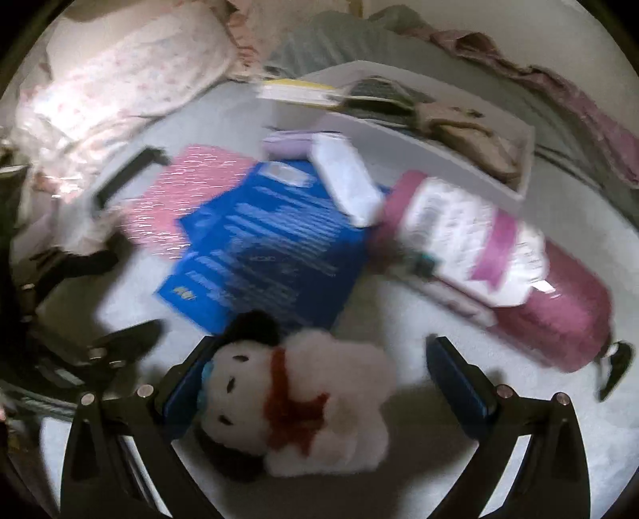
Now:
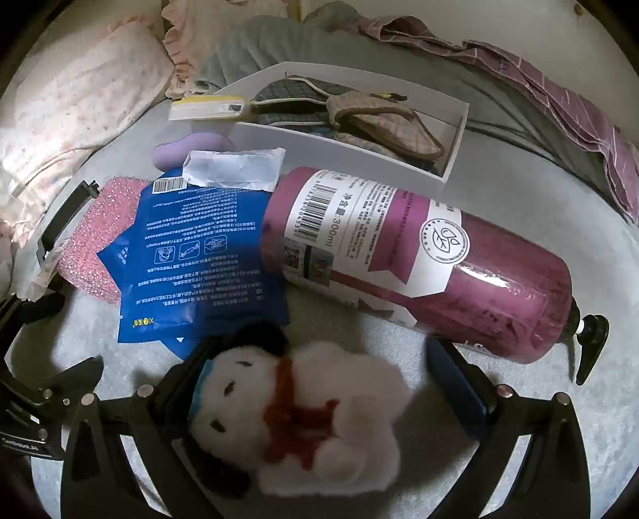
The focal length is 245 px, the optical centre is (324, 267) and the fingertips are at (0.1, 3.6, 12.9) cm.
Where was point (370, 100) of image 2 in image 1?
[454, 113]
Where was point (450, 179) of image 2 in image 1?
[525, 200]
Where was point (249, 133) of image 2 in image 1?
[344, 125]
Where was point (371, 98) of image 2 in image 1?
[454, 111]
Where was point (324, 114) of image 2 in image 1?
[409, 119]
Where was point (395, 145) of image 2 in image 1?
[477, 160]
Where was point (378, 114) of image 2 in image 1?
[463, 128]
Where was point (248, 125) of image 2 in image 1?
[344, 117]
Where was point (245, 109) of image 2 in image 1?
[341, 101]
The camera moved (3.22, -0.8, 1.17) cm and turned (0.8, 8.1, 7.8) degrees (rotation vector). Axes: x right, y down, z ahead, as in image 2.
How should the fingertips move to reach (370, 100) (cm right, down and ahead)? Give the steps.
In image 1: (454, 113)
Lens distortion: too large to triangulate
Depth: about 15.8 cm
Right of the camera: about 3.6 cm
Down from the camera: about -13.2 cm
From the fingertips = (right, down, depth) - fingertips = (3.6, -13.2, 15.8) - (0.1, 3.6, 12.9) = (3.5, -16.8, 2.9) cm
If I closed now, would that point be between the fingertips? no
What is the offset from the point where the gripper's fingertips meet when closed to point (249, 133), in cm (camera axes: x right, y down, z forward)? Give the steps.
In image 1: (344, 125)
Lens distortion: too large to triangulate
Depth: about 16.3 cm
Right of the camera: about -5.8 cm
Down from the camera: about -10.4 cm
From the fingertips = (right, down, depth) - fingertips = (-5.8, -10.4, 16.3) - (0.1, 3.6, 12.9) = (-5.9, -14.0, 3.4) cm
If I closed now, would that point be between the fingertips? no
